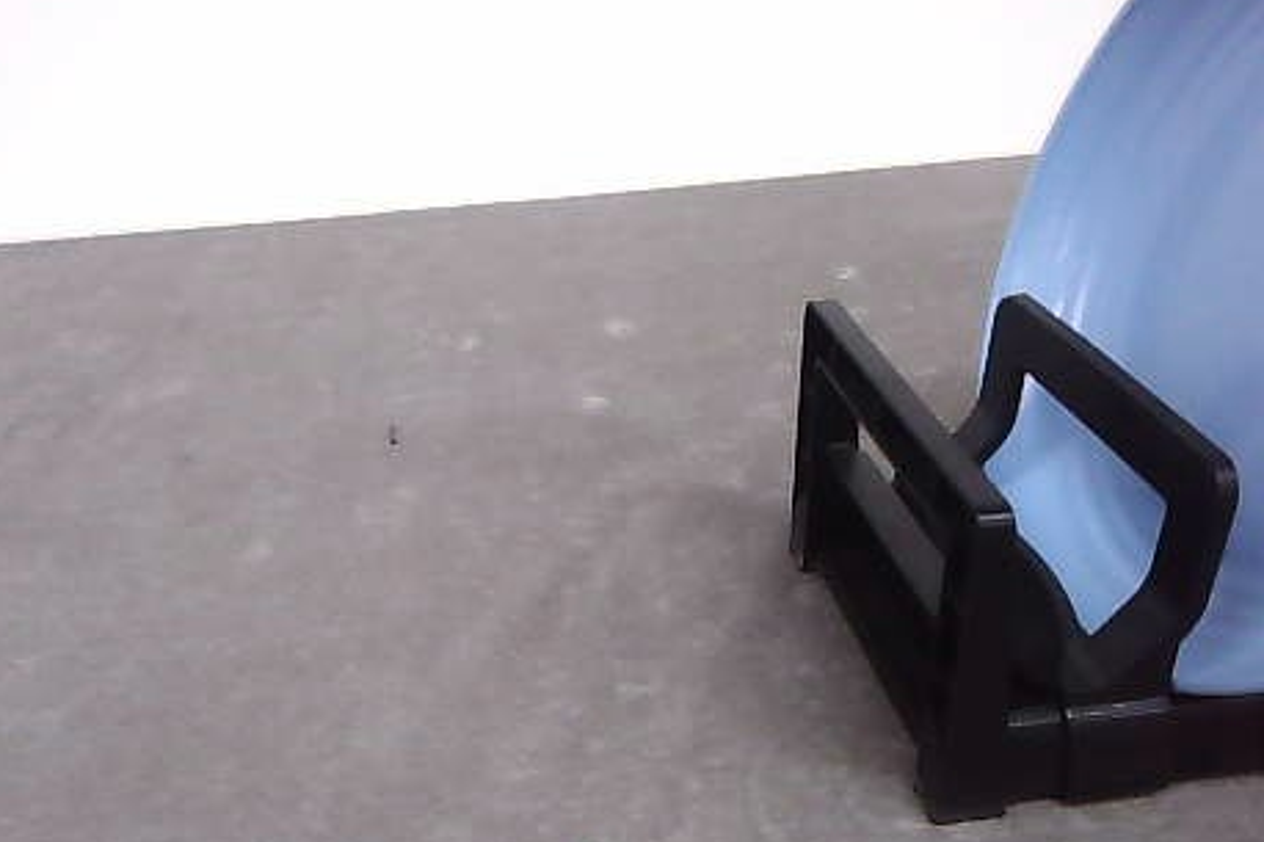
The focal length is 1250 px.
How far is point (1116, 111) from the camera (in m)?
0.352
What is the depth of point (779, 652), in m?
0.338
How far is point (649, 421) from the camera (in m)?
0.459
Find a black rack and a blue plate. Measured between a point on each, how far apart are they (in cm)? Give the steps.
Black rack: at (1022, 705), depth ≈ 27.7 cm
Blue plate: at (1207, 222), depth ≈ 33.4 cm
Gap across the image ≈ 14.1 cm
Depth gap = 33.4 - 27.7 = 5.7 cm
Total distance = sqrt(gap across the image^2 + depth gap^2) = sqrt(14.1^2 + 5.7^2) = 15.2 cm
